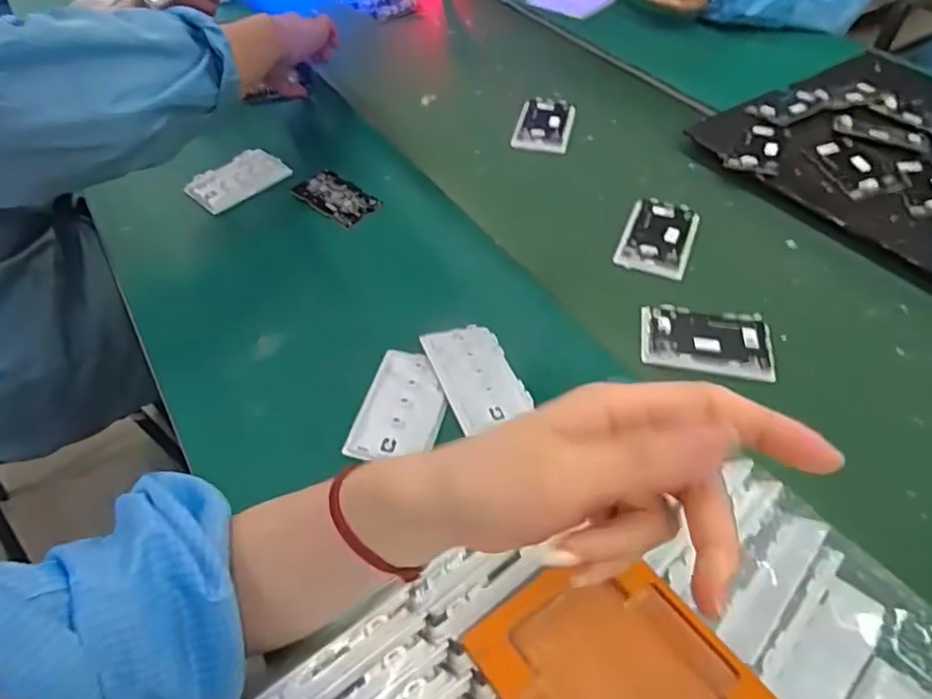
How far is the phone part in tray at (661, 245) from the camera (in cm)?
63.8
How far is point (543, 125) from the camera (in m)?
0.788
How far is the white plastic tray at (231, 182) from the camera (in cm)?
70.7
